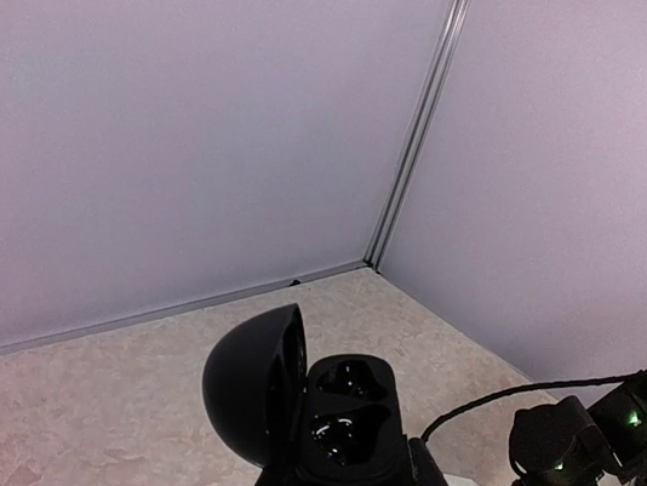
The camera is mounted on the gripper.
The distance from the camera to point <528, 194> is 76.5 cm.
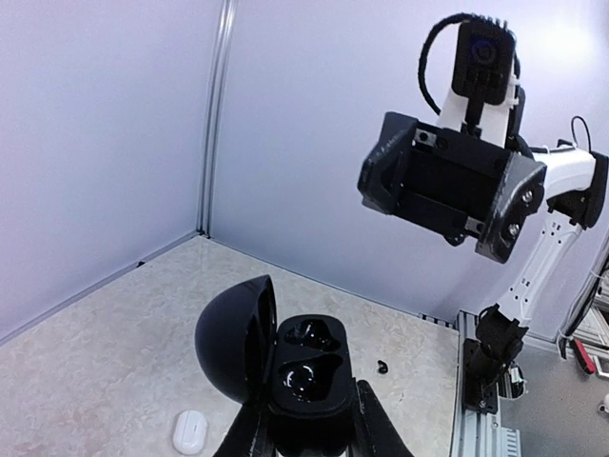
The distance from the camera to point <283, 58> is 72.5 cm.
